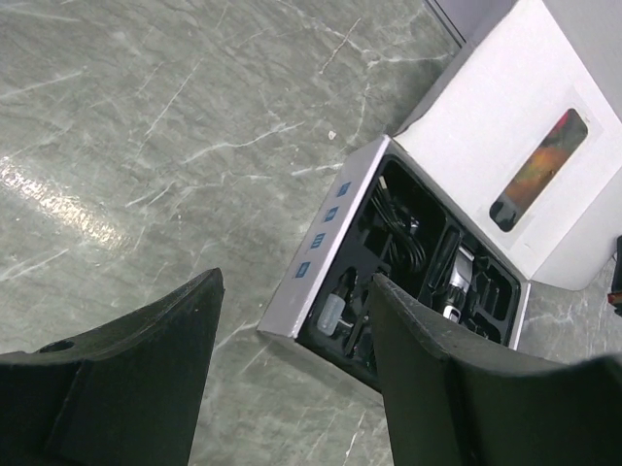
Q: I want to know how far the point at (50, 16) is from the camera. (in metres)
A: 0.270 metres
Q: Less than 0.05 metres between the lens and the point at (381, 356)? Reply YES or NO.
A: NO
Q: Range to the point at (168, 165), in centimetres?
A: 30.3 centimetres
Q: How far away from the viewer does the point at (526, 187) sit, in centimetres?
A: 42.8 centimetres
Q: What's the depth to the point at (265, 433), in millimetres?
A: 322 millimetres
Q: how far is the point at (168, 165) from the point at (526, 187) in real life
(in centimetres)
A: 38.0 centimetres
